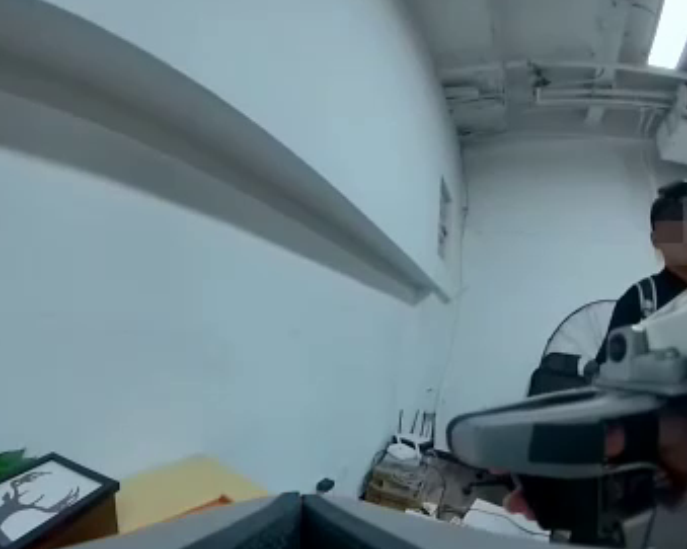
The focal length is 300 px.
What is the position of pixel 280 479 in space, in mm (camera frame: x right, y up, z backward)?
(-216, -733, -921)

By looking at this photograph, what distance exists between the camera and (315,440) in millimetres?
1128

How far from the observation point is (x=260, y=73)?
0.61 m

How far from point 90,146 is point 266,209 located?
484mm

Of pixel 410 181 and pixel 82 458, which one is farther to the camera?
pixel 410 181

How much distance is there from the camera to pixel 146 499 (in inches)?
15.85

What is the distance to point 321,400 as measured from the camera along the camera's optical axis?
3.820ft

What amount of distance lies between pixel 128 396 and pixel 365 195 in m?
0.93

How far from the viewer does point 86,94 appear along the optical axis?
423 mm

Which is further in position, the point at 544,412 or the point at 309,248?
the point at 309,248

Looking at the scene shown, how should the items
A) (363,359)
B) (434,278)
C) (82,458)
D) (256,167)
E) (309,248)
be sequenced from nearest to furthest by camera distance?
(82,458) → (256,167) → (309,248) → (363,359) → (434,278)

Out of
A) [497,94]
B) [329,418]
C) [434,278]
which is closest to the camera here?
[329,418]

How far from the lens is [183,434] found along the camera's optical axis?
0.59 meters

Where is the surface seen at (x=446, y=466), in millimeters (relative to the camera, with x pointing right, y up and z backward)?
(1054, -1789, -2517)

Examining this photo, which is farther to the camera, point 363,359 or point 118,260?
point 363,359

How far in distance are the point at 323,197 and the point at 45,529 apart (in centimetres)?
98.3

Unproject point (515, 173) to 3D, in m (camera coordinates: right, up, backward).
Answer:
(1.805, 1.115, -3.123)

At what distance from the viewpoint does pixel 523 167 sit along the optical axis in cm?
309.3

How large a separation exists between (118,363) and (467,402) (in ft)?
9.83

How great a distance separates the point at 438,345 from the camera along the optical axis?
9.498 feet

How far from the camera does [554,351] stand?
2541 mm

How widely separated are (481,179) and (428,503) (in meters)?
3.14

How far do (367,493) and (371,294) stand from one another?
50.96 inches
